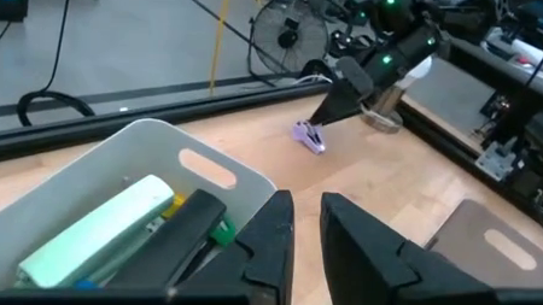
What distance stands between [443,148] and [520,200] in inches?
6.04

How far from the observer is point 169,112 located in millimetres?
478

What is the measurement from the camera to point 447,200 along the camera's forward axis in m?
0.61

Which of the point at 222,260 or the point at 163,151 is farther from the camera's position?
the point at 163,151

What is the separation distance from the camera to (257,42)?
117.00 inches

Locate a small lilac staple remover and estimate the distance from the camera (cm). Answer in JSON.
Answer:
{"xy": [310, 136], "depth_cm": 56.6}

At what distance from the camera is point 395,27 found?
0.51 meters

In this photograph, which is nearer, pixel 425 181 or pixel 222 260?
pixel 222 260

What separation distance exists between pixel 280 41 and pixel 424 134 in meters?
2.23

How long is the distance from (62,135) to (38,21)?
2458 millimetres

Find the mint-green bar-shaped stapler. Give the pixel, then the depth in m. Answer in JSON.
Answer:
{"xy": [94, 233], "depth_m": 0.270}

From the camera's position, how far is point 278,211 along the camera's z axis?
0.09 metres

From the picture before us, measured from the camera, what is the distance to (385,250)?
0.07m

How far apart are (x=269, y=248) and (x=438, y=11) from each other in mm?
511

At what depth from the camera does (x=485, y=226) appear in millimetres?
449

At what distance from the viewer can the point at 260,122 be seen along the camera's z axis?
0.57m

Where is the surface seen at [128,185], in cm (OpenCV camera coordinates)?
(-12.6, 2.9, 34.4)

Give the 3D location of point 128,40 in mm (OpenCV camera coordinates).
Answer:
(-974, -764, 2611)

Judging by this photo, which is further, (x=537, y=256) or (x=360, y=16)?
(x=360, y=16)
